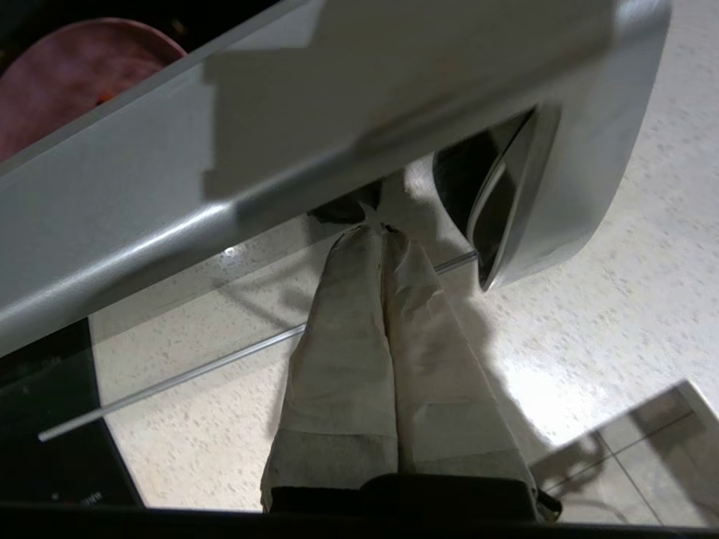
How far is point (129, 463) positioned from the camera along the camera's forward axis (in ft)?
1.224

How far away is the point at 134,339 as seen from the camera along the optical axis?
1.224 feet

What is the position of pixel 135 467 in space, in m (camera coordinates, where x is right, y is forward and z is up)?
(-0.179, 0.373, -0.158)

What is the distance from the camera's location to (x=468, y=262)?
326 mm

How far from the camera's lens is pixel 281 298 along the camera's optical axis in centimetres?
34.8

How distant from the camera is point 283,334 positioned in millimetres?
351

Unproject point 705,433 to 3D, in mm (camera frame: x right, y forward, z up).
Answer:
(211, 307, -100)

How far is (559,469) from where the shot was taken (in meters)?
0.317

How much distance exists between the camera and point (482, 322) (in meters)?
0.324

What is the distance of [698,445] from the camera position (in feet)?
1.008

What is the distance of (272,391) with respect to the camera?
35.2cm

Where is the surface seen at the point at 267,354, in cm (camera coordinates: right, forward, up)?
(-6.9, 35.4, -6.3)
